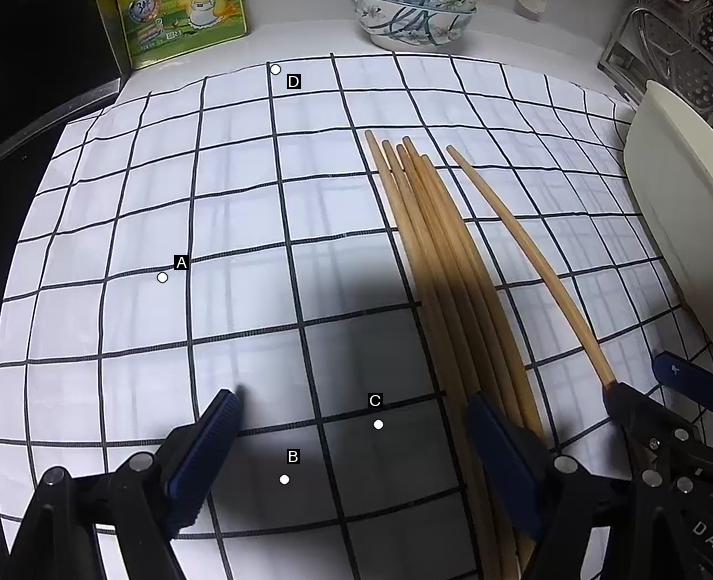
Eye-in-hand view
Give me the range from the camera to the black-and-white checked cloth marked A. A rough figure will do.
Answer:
~5 inches
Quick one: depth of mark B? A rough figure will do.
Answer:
~4 inches
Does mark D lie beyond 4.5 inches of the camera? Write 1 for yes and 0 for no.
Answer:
1
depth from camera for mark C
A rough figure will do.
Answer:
~5 inches
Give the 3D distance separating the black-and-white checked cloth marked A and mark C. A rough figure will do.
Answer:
~4 inches
